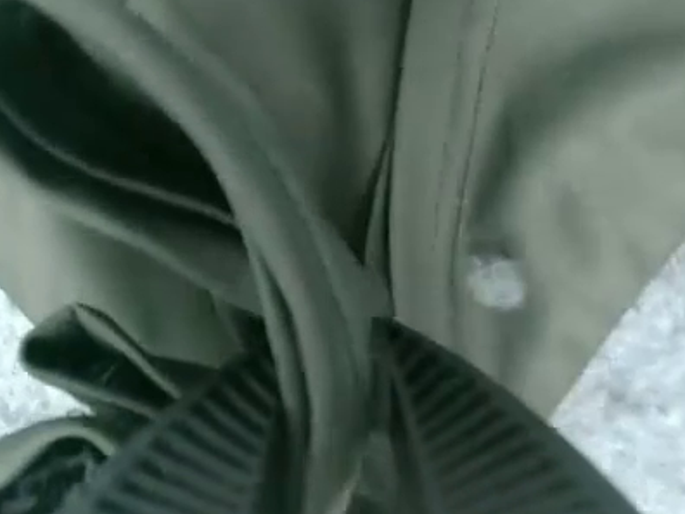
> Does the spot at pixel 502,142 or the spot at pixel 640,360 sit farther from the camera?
the spot at pixel 640,360
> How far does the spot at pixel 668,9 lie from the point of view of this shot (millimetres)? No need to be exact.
about 131 millimetres
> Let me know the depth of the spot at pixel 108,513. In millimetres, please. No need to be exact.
about 88 millimetres
